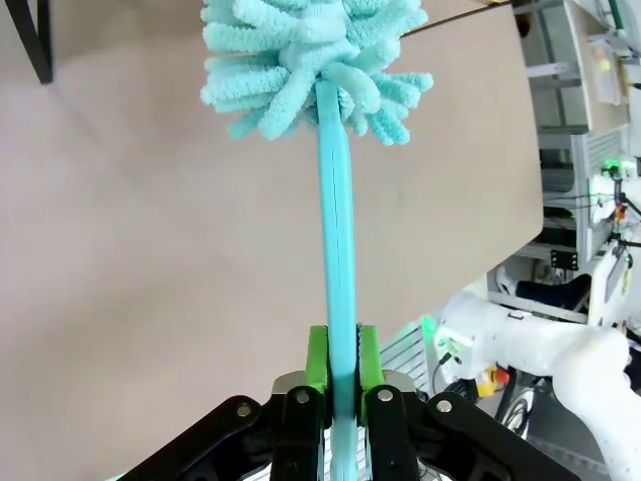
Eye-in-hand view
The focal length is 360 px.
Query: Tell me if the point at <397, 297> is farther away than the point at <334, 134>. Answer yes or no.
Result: yes
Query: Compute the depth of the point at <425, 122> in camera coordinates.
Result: 0.472 meters
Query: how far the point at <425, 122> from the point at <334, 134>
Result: 0.402 meters
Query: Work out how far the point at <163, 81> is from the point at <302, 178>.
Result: 0.173 meters
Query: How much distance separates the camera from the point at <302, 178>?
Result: 0.382 meters
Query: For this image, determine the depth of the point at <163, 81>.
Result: 0.291 meters
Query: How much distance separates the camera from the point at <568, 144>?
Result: 1.294 meters
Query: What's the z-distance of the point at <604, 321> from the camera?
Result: 1.562 meters
